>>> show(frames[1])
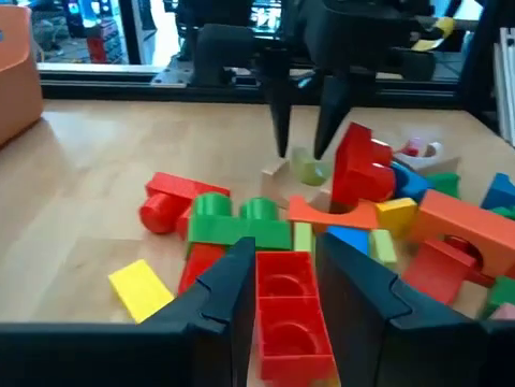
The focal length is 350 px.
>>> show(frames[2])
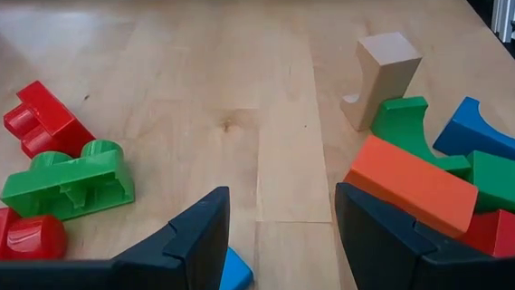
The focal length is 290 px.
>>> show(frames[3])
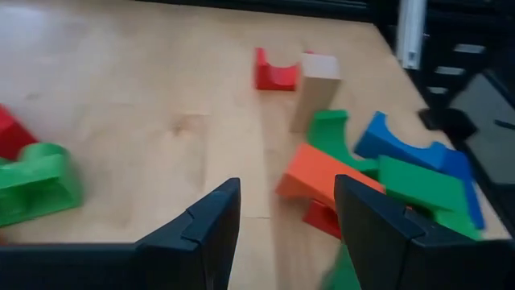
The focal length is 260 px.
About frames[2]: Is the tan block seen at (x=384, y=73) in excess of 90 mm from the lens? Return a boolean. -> true
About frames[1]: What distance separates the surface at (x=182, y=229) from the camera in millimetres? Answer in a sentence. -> The distance between the lens and the surface at (x=182, y=229) is 241 mm.
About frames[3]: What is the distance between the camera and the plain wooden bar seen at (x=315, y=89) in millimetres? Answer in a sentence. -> The distance between the lens and the plain wooden bar seen at (x=315, y=89) is 197 mm.
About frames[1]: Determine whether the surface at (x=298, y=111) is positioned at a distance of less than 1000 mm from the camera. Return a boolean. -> true
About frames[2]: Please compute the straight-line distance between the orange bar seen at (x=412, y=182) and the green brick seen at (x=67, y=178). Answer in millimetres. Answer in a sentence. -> The straight-line distance between the orange bar seen at (x=412, y=182) and the green brick seen at (x=67, y=178) is 189 mm.
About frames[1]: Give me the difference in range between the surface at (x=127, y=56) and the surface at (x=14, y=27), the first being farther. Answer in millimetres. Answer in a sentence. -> From the camera, the surface at (x=127, y=56) is more distant than the surface at (x=14, y=27) by 2921 mm.
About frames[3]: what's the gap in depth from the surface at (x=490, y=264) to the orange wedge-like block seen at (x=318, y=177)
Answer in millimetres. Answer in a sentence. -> The camera's distance to the orange wedge-like block seen at (x=318, y=177) is greater than its distance to the surface at (x=490, y=264) by 120 mm.
